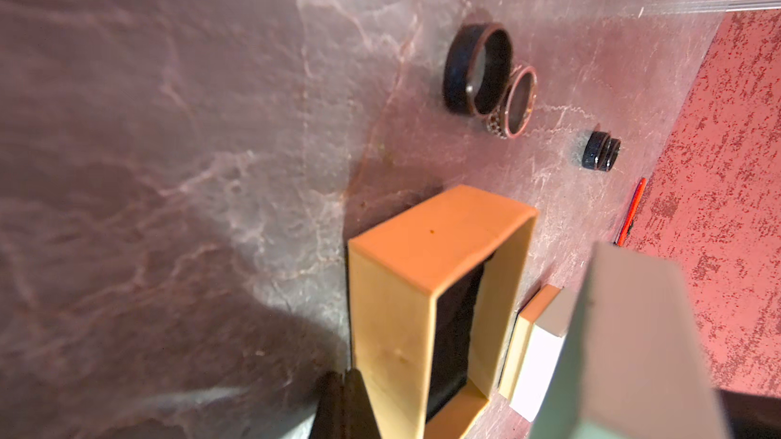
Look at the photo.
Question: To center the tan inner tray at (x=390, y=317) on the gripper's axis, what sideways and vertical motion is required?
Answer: 0.011 m to the right and 0.032 m up

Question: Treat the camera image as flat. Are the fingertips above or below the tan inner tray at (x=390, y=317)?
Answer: below

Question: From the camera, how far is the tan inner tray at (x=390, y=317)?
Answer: approximately 0.076 m

